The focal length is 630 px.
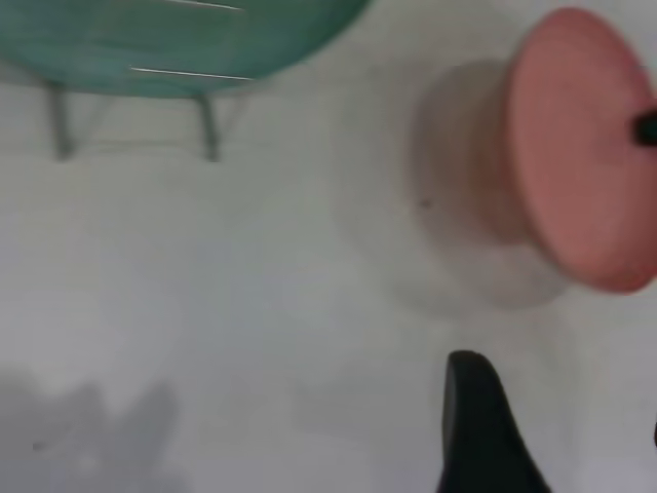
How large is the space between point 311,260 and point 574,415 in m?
0.247

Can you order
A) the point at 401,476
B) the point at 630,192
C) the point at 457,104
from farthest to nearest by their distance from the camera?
the point at 457,104, the point at 630,192, the point at 401,476

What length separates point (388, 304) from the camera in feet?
1.413

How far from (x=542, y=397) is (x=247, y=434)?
0.236 metres

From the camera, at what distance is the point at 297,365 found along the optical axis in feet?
1.276

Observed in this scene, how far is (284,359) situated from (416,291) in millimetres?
112

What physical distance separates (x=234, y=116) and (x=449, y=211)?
6.88 inches

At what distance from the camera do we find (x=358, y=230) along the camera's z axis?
432mm

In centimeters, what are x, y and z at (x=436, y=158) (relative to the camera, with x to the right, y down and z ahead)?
(7.7, -7.3, 47.9)

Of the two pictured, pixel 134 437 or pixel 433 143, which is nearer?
pixel 134 437

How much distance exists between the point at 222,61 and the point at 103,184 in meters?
0.099

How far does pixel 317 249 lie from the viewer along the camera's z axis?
41.3 cm

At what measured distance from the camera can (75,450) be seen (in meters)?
0.321

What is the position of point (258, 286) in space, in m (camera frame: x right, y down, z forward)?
(-0.048, 0.020, 0.387)

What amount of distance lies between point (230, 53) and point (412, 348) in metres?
0.224

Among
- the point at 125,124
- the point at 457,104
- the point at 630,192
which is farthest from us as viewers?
the point at 457,104

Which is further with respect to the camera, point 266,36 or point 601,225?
point 601,225

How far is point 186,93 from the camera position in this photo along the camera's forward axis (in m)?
0.386

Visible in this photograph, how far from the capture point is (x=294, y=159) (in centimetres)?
41.8

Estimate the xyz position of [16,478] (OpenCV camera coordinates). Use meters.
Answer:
(-0.154, 0.108, 0.306)

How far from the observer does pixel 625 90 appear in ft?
1.535

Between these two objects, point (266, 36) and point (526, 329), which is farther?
point (526, 329)

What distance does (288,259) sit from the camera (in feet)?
1.317
